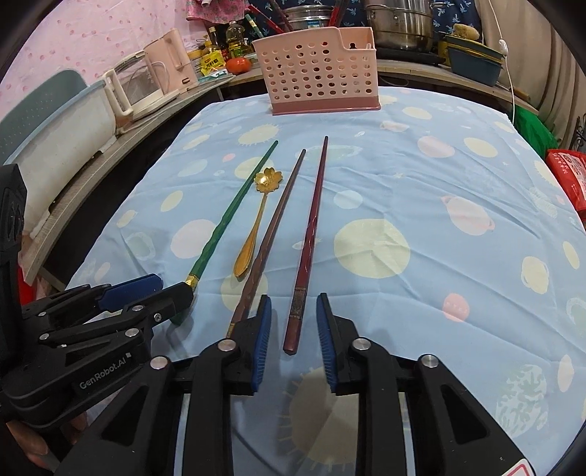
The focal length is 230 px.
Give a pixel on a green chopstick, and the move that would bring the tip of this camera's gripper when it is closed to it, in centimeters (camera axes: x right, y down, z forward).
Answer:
[227, 216], offset (-6.1, -6.3, 6.6)

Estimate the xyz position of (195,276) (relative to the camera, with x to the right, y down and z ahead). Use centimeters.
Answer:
(-7.6, 2.3, 16.1)

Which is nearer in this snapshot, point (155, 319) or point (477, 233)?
point (155, 319)

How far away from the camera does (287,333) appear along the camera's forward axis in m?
0.12

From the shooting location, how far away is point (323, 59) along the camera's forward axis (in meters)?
0.25

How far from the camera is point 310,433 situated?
87mm

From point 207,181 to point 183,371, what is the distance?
0.23 meters

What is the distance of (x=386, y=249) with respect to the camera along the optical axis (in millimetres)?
145

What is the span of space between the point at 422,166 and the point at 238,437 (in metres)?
0.26

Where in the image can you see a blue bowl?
(474, 62)

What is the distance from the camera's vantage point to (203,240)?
7.35 inches

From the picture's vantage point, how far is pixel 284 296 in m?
0.14

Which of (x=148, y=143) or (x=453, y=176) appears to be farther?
(x=148, y=143)

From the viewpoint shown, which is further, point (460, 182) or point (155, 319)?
point (460, 182)

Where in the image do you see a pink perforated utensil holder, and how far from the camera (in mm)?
[322,69], 261 mm

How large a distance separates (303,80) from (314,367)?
36.5 cm

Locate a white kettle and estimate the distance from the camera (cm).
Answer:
(135, 87), 56.1 cm

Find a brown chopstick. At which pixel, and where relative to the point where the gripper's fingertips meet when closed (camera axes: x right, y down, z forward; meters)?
(275,227), offset (-0.016, -0.051, 0.049)

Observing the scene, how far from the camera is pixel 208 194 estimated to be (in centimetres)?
22.9

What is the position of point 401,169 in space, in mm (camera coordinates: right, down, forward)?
(103, -74, 194)

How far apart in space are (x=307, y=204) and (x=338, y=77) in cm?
23.9

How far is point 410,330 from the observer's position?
11.0 cm

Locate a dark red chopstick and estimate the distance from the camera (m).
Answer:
[311,234], 0.166 m
